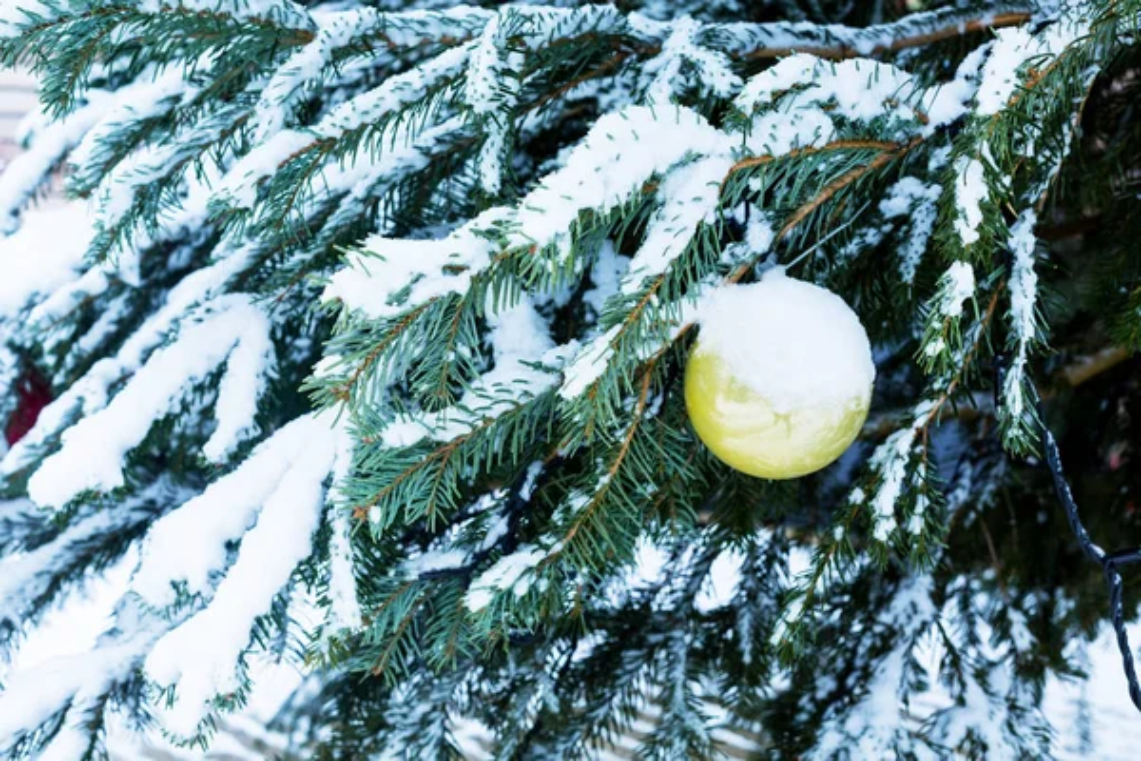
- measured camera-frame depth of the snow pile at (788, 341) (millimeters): 553
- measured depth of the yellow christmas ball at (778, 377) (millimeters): 553
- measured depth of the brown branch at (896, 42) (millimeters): 743
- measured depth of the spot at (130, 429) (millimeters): 724
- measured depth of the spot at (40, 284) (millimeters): 892
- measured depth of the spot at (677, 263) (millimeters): 535
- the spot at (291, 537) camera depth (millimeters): 628
